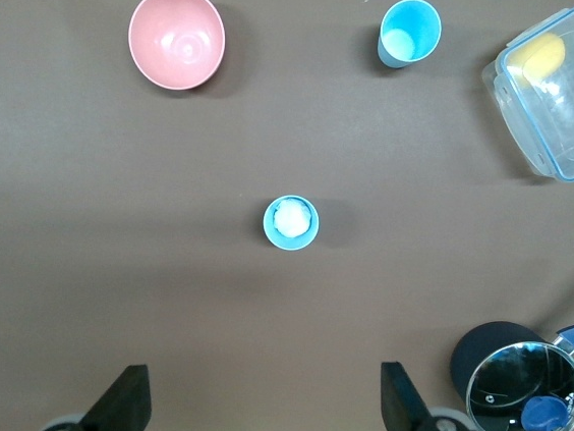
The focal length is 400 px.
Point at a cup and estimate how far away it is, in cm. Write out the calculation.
Pixel: (410, 27)
Endpoints: (381, 29), (439, 38)
Apparent size = √((439 - 381)² + (38 - 29)²) = 59 px
Real size ≈ 8.2 cm
Distance from the camera = focal length × real size / apparent size = 400 × 8.2 / 59 = 55.6 cm
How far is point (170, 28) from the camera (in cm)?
56.8
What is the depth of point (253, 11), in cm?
57.2
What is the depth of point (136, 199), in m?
0.63
